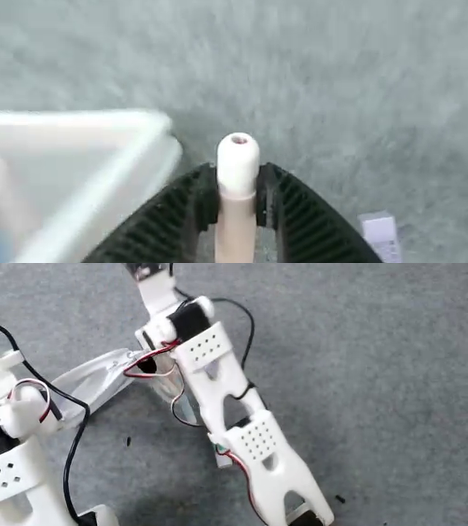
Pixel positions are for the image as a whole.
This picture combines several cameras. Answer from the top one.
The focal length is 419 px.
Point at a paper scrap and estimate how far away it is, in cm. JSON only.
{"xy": [381, 240], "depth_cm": 19.9}
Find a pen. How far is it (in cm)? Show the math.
Location: (231, 256)
Edges: (214, 238), (254, 239)
Span in the image = √((254 - 214)² + (239 - 238)²) = 40 px
Physical span ≈ 1.4 cm
Depth = focal length × physical span / span in the image = 419 × 1.4 / 40 = 14.7 cm
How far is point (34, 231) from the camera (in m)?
0.21
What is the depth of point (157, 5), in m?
0.20
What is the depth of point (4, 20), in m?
0.19
